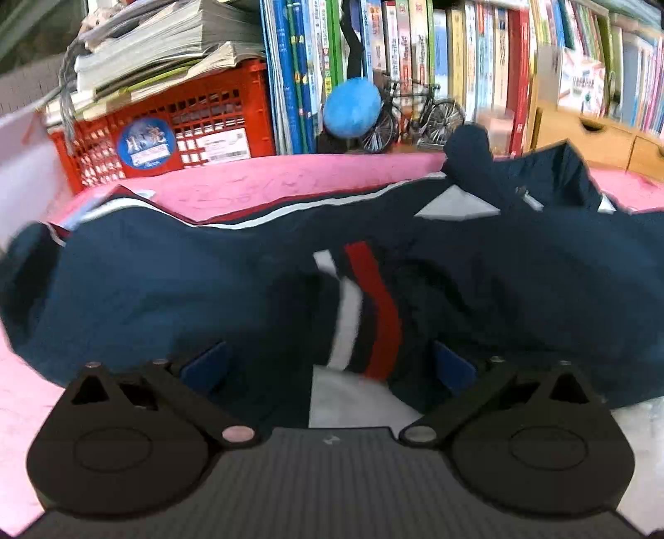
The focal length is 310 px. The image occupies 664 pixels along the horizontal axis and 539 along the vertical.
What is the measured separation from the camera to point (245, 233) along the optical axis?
23.5 centimetres

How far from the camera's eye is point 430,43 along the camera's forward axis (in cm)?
31.3

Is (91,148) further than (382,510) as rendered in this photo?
Yes

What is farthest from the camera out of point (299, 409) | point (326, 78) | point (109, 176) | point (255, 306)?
point (109, 176)

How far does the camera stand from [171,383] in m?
0.075

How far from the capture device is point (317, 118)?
0.352 meters

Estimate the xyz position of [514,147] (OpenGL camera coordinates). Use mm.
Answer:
(262, 176, -365)

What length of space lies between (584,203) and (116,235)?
427 mm

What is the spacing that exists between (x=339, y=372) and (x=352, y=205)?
14.6cm

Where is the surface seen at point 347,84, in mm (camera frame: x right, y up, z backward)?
(18, 211, -309)

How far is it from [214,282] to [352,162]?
8.84 inches

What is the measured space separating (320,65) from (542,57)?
0.332 metres

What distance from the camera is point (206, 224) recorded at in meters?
0.254

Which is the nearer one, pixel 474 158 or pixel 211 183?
pixel 474 158

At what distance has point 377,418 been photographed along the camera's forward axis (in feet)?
0.383

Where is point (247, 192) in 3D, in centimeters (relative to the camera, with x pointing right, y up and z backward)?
(-8.7, 8.1, -30.7)

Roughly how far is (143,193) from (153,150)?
6.9 cm

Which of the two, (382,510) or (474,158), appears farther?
(474,158)

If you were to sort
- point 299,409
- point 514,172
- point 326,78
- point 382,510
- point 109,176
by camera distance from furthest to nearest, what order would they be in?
point 109,176, point 326,78, point 514,172, point 299,409, point 382,510

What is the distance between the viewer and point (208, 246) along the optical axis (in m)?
0.210

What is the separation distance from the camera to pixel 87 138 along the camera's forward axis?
0.325 m

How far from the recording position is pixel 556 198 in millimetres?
247

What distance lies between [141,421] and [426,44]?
0.452 m
